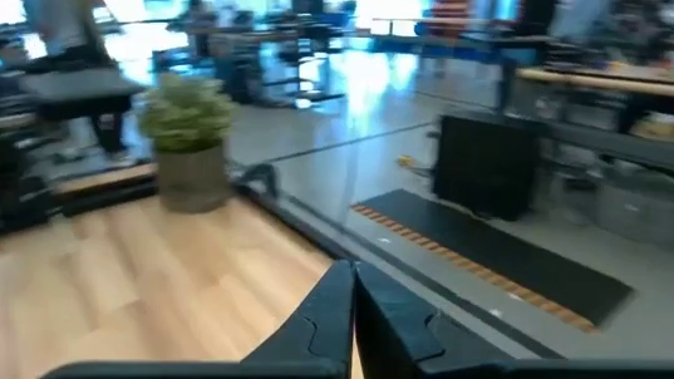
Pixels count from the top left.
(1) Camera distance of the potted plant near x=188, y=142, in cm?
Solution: Approximately 66.7 centimetres.
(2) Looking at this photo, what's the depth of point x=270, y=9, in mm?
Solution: Around 4960 millimetres.
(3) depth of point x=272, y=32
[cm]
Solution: Close to 507.9 centimetres.
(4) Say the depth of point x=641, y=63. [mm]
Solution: 2797 millimetres.
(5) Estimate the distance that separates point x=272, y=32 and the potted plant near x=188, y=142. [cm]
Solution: Roughly 482.4 centimetres in a straight line.
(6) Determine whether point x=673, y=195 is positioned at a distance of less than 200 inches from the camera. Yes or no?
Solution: yes
